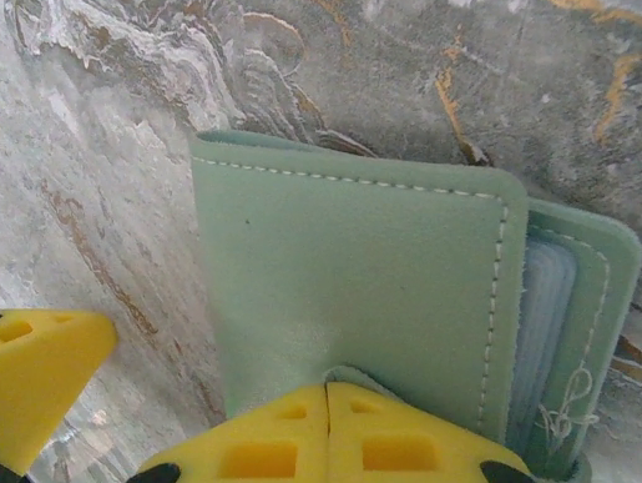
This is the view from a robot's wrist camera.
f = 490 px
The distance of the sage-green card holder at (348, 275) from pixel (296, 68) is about 4.2 centimeters.
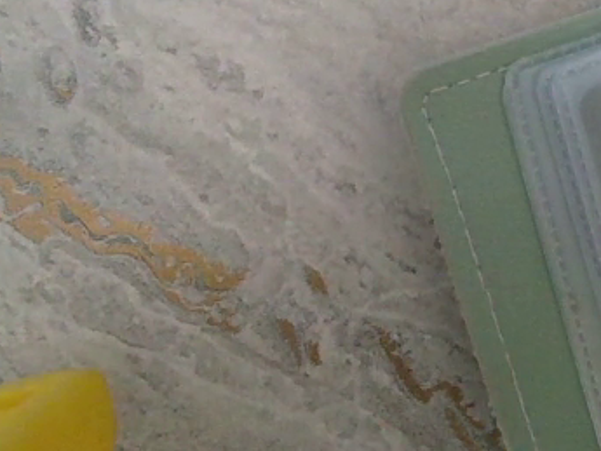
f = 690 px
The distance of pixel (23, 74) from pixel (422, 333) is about 7.0 centimeters.
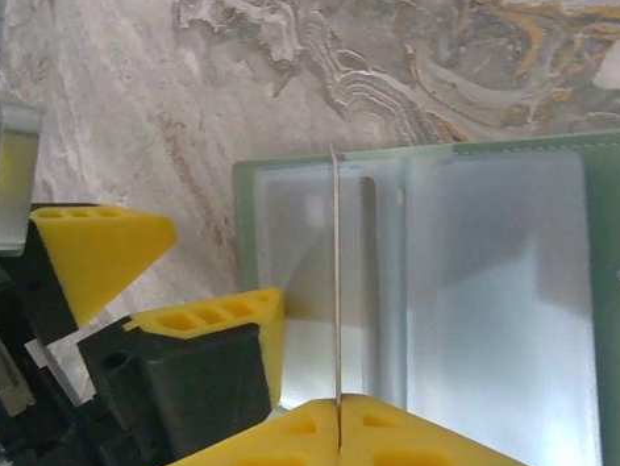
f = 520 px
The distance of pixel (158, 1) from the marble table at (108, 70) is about 6.8 centimeters.
